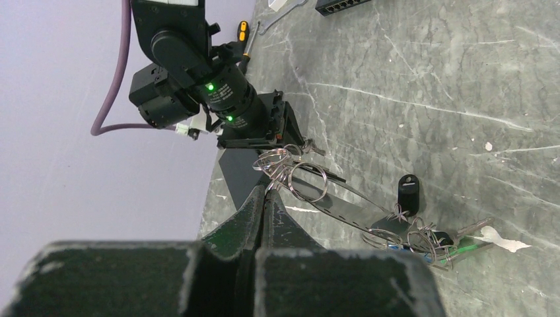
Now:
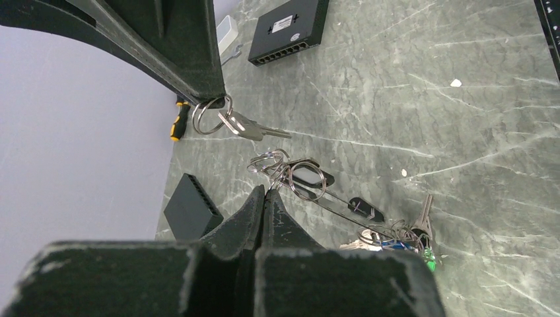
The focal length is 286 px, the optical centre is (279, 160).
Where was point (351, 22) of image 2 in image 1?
out of view
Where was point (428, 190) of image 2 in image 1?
[518, 169]
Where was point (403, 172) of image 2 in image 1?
[488, 146]
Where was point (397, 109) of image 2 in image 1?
[491, 71]
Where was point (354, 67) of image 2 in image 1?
[443, 18]
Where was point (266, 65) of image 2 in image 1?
[335, 14]
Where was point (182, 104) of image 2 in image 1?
[244, 54]
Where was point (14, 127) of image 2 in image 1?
[92, 69]
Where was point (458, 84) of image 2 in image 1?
out of view
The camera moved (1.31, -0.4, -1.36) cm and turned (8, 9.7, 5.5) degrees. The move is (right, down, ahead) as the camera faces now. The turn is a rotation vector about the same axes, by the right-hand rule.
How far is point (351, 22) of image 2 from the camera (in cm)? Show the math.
In image 1: out of view, so can't triangulate
Depth by eye ≈ 42.6 cm
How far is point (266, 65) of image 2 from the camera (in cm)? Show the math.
In image 1: (335, 14)
Lens distortion: small
With the camera's turn undone = (335, 14) rotated by (-8, -9.7, -5.5) degrees = (273, 61)
Shift in x = 273 − 266 = 7 px, too small to triangulate
Depth by eye ≈ 54.9 cm
